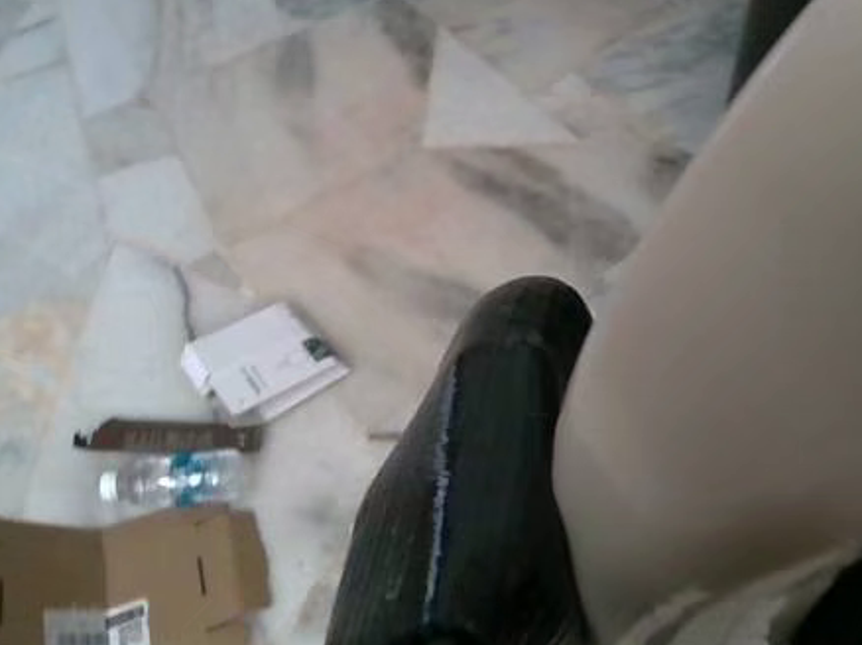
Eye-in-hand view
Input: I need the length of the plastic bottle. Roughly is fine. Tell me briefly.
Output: 14cm end to end.
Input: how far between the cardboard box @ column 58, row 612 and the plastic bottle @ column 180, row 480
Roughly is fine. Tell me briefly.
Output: They're about 15cm apart.
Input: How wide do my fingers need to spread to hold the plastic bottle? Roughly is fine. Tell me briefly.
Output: It measures about 5cm.
